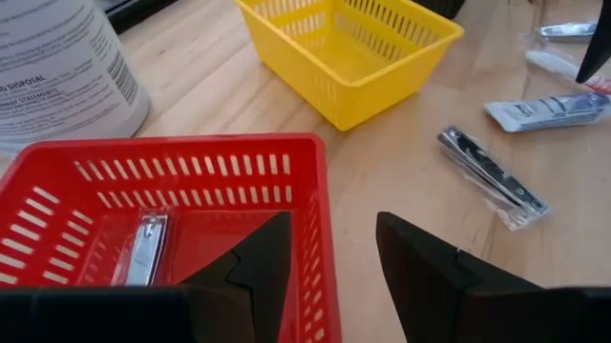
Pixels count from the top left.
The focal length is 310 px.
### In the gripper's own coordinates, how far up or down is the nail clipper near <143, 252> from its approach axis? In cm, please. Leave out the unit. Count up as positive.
-4.2

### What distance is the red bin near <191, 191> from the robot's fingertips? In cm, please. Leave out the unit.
10.6

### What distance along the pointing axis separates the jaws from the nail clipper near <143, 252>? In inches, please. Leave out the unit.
1.8

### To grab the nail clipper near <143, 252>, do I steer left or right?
left

